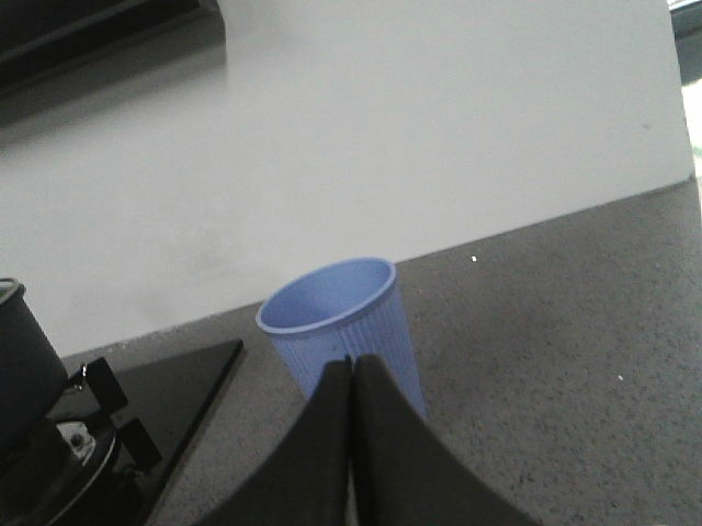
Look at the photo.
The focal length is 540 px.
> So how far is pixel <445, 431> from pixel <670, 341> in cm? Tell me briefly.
Going straight from pixel <445, 431> to pixel <670, 341> covers 14.7 centimeters.
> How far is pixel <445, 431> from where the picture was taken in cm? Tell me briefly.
The camera sees pixel <445, 431> at a depth of 32.2 centimeters.
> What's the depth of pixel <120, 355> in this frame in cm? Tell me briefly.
The z-distance from the camera to pixel <120, 355> is 62.3 centimeters.
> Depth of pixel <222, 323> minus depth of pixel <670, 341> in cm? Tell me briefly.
From the camera, pixel <222, 323> is more distant than pixel <670, 341> by 27.7 centimeters.
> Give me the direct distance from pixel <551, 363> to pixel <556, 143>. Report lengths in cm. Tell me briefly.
Pixel <556, 143> lies at a distance from pixel <551, 363> of about 27.6 centimeters.
